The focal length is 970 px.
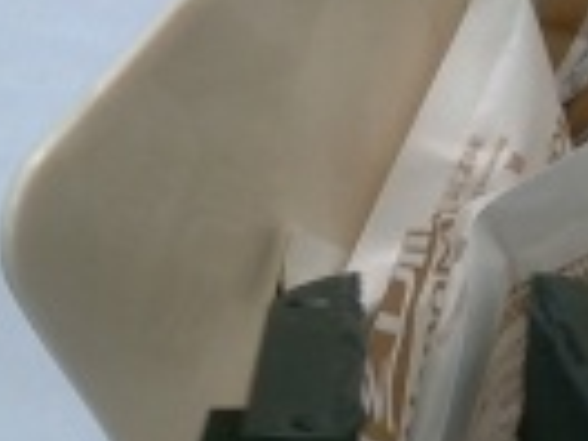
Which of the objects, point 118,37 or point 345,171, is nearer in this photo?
point 345,171

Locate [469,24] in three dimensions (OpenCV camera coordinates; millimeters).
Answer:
(24, -26, 132)

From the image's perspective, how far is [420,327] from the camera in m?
0.105

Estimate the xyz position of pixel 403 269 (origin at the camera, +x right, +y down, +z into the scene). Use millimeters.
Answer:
(15, 7, 129)

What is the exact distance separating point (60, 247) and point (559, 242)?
0.049 metres

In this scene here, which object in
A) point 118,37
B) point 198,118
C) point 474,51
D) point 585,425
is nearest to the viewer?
point 585,425

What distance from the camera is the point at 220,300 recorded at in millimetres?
116

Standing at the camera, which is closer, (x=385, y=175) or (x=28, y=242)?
(x=28, y=242)

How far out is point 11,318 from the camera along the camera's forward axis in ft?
0.784

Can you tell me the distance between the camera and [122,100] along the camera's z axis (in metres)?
0.097

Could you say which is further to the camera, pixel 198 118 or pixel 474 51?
pixel 474 51

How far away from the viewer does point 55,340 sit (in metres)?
0.097

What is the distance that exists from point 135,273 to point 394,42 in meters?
0.054

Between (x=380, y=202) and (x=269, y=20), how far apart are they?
33 mm

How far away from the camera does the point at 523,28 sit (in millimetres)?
133

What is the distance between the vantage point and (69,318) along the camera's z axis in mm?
98

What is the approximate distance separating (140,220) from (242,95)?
20mm

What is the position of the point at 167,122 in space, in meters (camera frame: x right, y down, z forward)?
(-0.013, -0.010, 0.103)

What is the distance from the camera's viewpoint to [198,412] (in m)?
0.112

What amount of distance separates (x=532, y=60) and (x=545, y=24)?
18mm

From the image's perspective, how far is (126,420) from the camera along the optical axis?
108mm

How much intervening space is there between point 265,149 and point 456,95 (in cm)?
3.1

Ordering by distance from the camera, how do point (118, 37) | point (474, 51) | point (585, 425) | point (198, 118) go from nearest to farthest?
point (585, 425) → point (198, 118) → point (474, 51) → point (118, 37)
